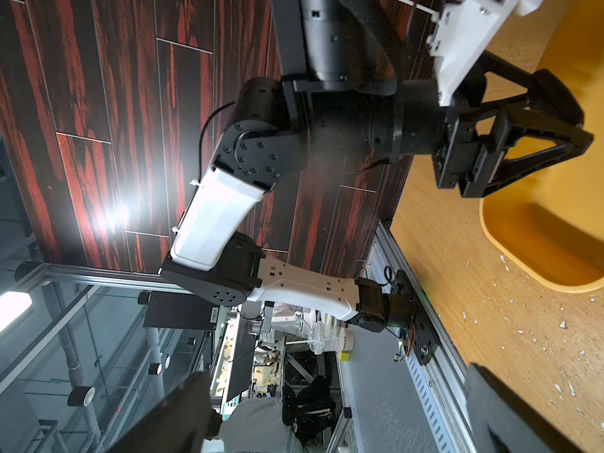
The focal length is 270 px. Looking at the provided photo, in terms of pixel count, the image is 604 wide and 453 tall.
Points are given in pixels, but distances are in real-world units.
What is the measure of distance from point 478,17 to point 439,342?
45.0 centimetres

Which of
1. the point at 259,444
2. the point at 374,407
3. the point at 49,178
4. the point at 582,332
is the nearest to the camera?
the point at 582,332

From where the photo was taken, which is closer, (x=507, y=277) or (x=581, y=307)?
(x=581, y=307)

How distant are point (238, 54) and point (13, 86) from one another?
481 mm

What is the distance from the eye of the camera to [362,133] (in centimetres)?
21.2

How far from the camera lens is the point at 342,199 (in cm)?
77.6

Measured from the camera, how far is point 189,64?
62.2 centimetres

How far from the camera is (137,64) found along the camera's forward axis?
0.624 meters

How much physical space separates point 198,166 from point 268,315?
0.577 metres

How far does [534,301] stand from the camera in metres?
0.288

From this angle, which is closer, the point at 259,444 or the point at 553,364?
the point at 553,364

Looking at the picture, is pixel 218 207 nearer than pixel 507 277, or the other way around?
pixel 218 207

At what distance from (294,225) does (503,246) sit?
593 mm

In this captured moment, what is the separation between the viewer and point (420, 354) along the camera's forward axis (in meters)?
0.486

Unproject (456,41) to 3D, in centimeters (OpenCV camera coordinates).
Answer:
(10.1, -11.2, 16.6)

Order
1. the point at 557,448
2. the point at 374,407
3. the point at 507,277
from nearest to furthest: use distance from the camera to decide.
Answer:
the point at 557,448 → the point at 507,277 → the point at 374,407

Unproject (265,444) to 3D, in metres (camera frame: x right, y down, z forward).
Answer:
(-0.288, 1.689, 2.267)

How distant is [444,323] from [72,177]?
2.973ft

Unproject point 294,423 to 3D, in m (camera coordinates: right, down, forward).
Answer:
(-0.047, 1.579, 2.328)

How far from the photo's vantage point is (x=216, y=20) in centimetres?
58.6

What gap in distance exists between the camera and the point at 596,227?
23.2 cm

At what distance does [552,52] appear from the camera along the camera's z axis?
0.242m

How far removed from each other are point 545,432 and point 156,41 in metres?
0.769
